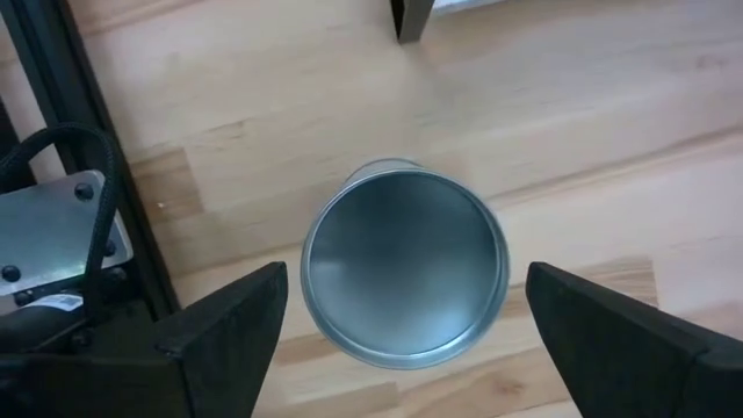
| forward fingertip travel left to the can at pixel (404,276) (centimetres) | 1.6 |
